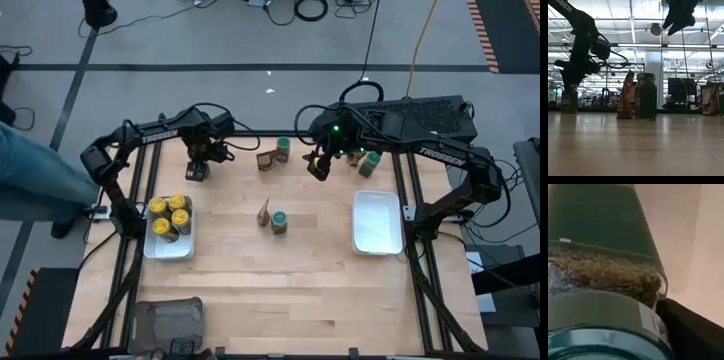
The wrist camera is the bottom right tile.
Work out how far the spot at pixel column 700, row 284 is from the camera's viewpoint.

approx. 20.6 centimeters

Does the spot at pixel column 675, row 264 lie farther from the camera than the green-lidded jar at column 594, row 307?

yes

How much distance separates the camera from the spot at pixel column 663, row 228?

approx. 18.2 centimeters

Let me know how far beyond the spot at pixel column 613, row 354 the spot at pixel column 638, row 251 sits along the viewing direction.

approx. 2.8 centimeters

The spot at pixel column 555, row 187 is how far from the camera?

approx. 14.0 centimeters

